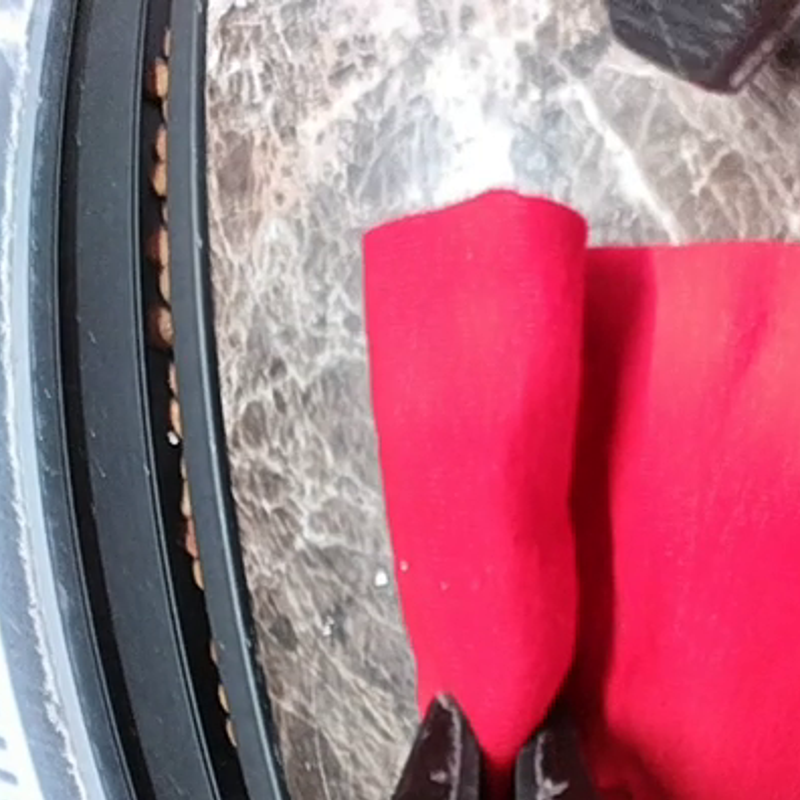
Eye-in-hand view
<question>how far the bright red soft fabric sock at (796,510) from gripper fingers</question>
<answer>44 mm</answer>
